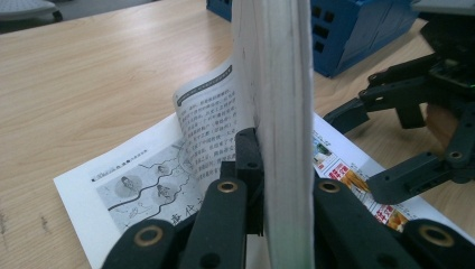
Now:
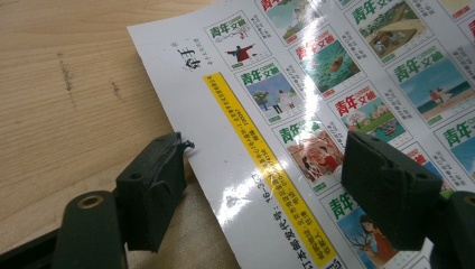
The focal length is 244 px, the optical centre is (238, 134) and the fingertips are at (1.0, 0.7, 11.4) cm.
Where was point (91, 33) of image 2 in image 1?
[26, 173]
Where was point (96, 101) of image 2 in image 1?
[26, 238]
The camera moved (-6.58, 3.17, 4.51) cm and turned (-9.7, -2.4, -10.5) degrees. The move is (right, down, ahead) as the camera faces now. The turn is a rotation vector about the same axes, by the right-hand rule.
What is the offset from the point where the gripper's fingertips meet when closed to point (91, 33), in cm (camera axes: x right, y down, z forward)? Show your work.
In image 1: (26, 173)
Lens distortion: small
Without the rotation = (26, 173) rotated by (9.7, 2.4, 10.5) degrees = (43, 94)
Shift in y = 94 − 33 = 61 px
Pixels from centre = 94 − 134 = -40 px
Depth = (focal length × move down − pixels from centre × move ahead) ÷ shift = (244 × 3.17 − (-40) × 4.51) ÷ 61 = (773.48 − (-180.4)) ÷ 61 = 953.88 ÷ 61 = 15.6 cm
Right of the camera ≈ -9.5 cm
Down from the camera ≈ -6.6 cm
Offset = (right, down, depth) − fingertips = (-9.5, -6.6, 15.6) − (1.0, 0.7, 11.4) = (-10.5, -7.3, 4.2) cm
Between the fingers? no
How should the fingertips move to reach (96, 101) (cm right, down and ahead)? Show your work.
In image 1: (26, 238)
Lens distortion: small
Without the rotation = (26, 238) rotated by (9.7, 2.4, 10.5) degrees = (41, 154)
Shift in x = 41 − 96 = -55 px
Pixels from centre = 41 − 238 = -197 px
Depth = (focal length × move right − pixels from centre × move ahead) ÷ shift = (244 × (-6.58) − (-197) × 4.51) ÷ (-55) = (-1605.52 − (-888.47)) ÷ (-55) = -717.05 ÷ (-55) = 13.0 cm
Right of the camera = (x − centre x) × depth ÷ focal length = (96 − 238) × 13.0 ÷ 244 = -7.6 cm
Down from the camera = (y − centre y) × depth ÷ focal length = (101 − 134) × 13.0 ÷ 244 = -1.8 cm
Offset = (right, down, depth) − fingertips = (-7.6, -1.8, 13.0) − (1.0, 0.7, 11.4) = (-8.6, -2.5, 1.6) cm
Between the fingers? no
